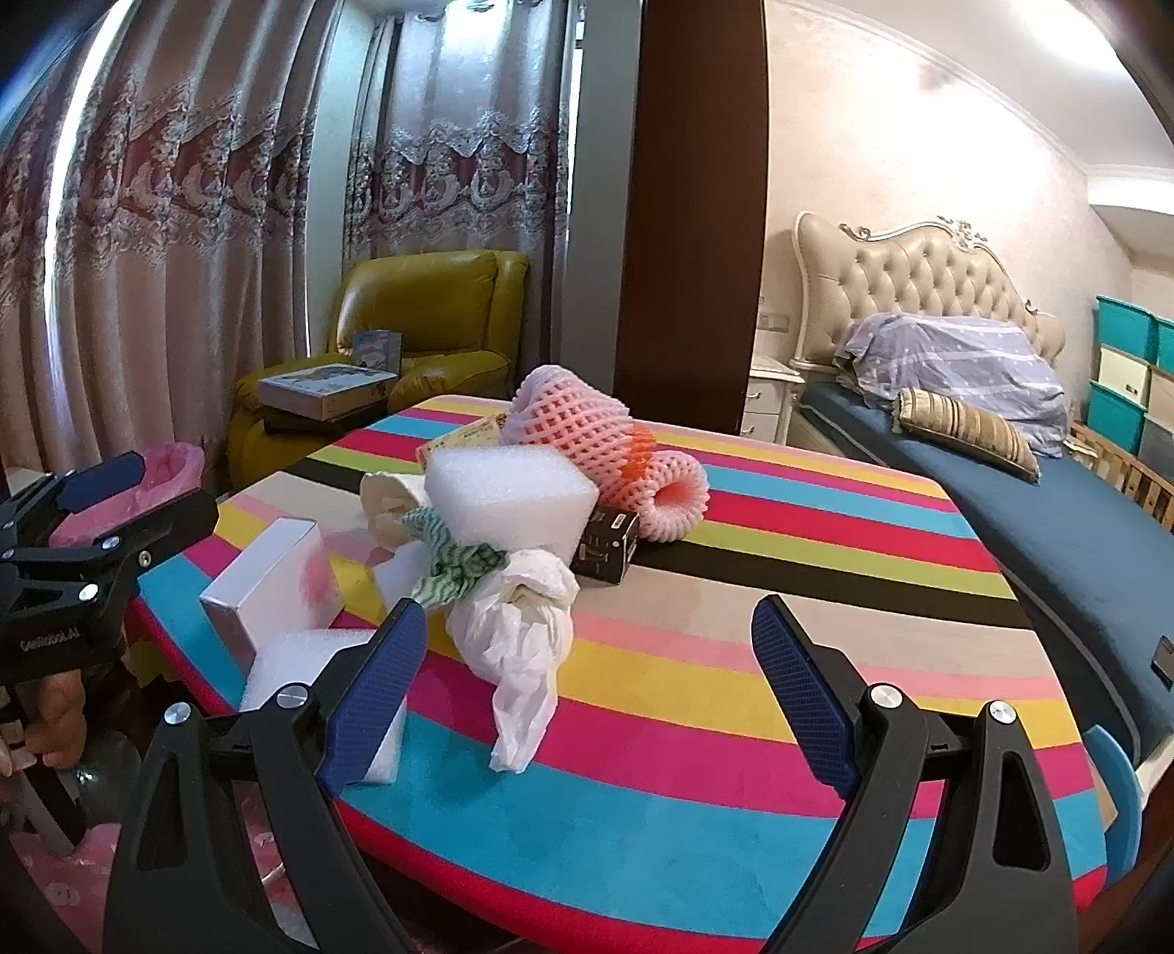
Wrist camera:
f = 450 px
<question>What's the length of the vector from the white foam block located at (507, 498) to the striped cloth located at (670, 816)? (in cm) Roughly is fine.</question>
<answer>Approximately 17 cm.</answer>
<question>How long is the white foam block located at (507, 498) in actual size? (in cm) Roughly is fine.</question>
<answer>Approximately 9 cm.</answer>
